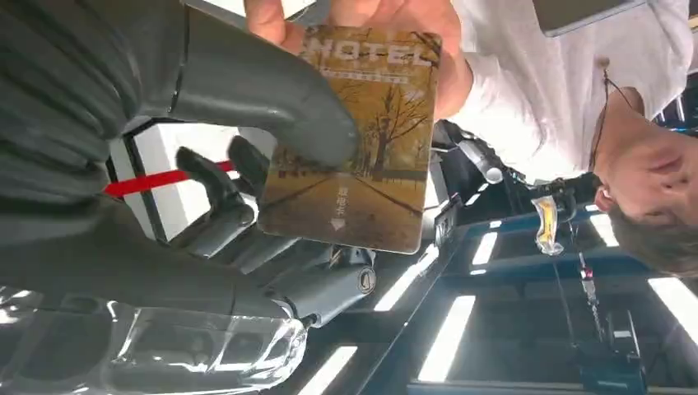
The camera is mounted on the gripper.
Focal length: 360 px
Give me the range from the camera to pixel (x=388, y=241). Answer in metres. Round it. Roughly 0.12 m.
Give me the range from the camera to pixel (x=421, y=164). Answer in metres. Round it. Roughly 0.12 m.
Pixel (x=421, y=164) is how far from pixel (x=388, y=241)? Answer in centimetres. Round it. Roughly 3 cm.
